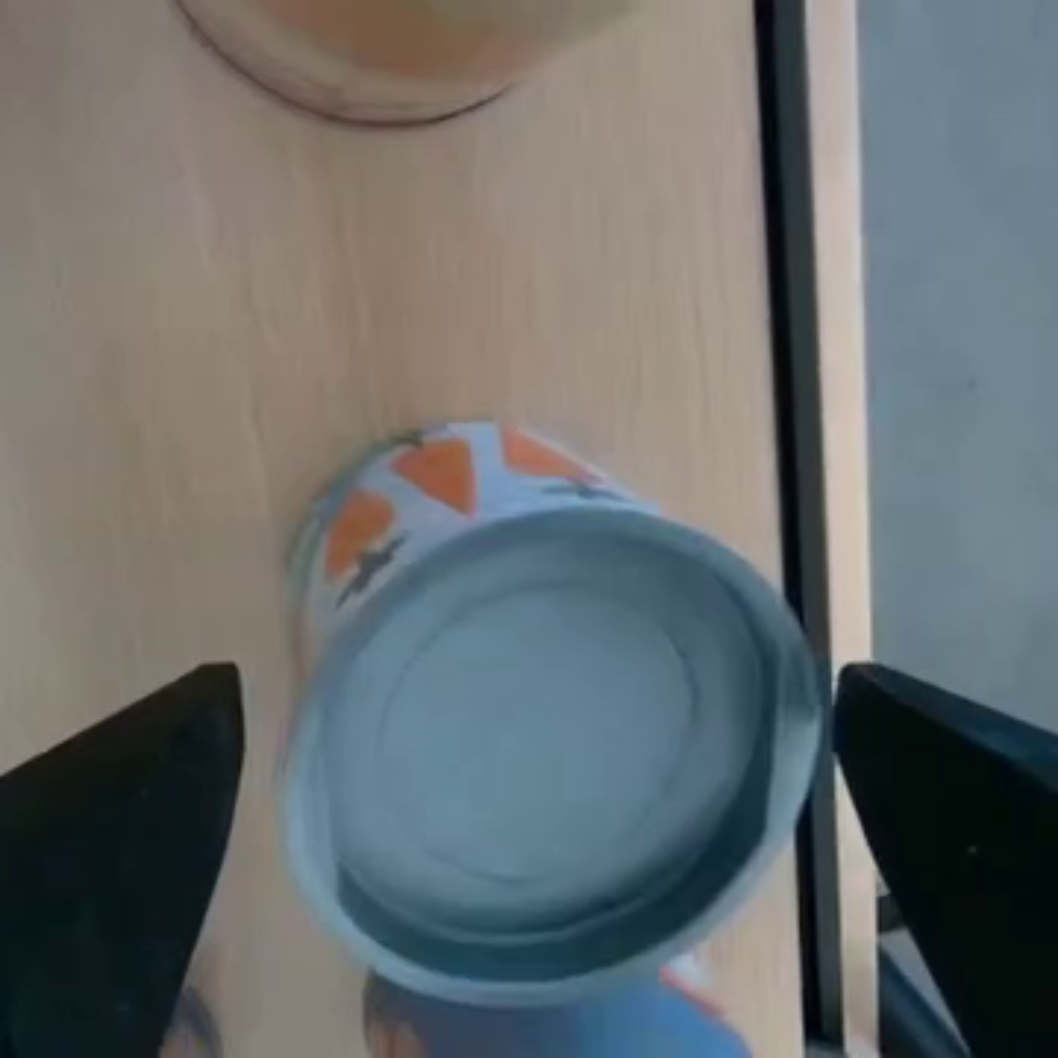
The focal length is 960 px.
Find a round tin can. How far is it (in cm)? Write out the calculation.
Pixel: (545, 736)
Edge pixels: (291, 733), (814, 754)
Span in the image = √((814 - 291)² + (754 - 733)²) = 523 px
Actual span ≈ 6.7 cm
Distance from the camera = focal length × actual span / span in the image = 960 × 6.7 / 523 = 12.3 cm
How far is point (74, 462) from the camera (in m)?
0.154
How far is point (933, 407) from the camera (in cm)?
118.0
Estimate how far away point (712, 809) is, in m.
0.128
